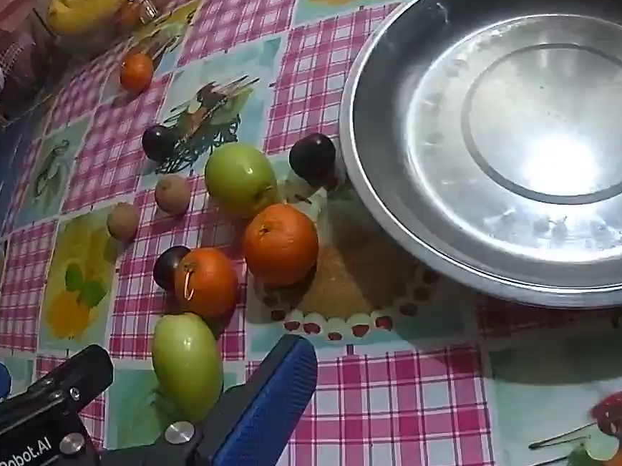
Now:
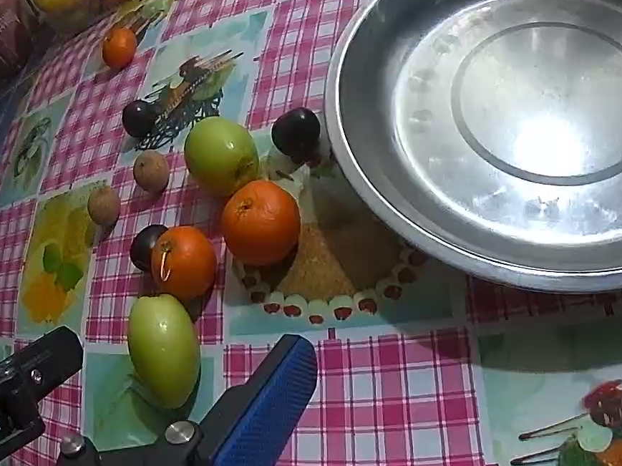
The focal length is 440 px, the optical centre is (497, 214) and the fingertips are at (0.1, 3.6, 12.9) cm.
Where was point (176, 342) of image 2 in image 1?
[199, 358]
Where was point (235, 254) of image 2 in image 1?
[256, 274]
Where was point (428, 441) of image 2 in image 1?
[442, 451]
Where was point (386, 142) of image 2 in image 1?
[399, 165]
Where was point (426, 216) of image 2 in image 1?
[438, 236]
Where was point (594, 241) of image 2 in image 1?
[601, 258]
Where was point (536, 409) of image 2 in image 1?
[546, 420]
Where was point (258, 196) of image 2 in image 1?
[277, 219]
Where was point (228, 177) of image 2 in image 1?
[248, 201]
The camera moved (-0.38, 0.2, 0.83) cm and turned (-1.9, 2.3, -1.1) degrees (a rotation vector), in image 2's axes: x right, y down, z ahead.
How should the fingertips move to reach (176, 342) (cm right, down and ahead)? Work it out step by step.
In image 1: (199, 358)
Lens distortion: too large to triangulate
Depth by eye ≈ 15.3 cm
Right of the camera ≈ -14.5 cm
Down from the camera ≈ 5.8 cm
Offset = (right, down, depth) − fingertips = (-14.5, 5.8, 15.3) − (0.1, 3.6, 12.9) = (-14.6, 2.2, 2.4) cm
Between the fingers? no
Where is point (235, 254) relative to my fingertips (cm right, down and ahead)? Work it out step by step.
In image 1: (256, 274)
Lens distortion: too large to triangulate
Depth by eye ≈ 17.7 cm
Right of the camera ≈ -12.1 cm
Down from the camera ≈ 1.9 cm
Offset = (right, down, depth) − fingertips = (-12.1, 1.9, 17.7) − (0.1, 3.6, 12.9) = (-12.2, -1.7, 4.8) cm
Between the fingers? no
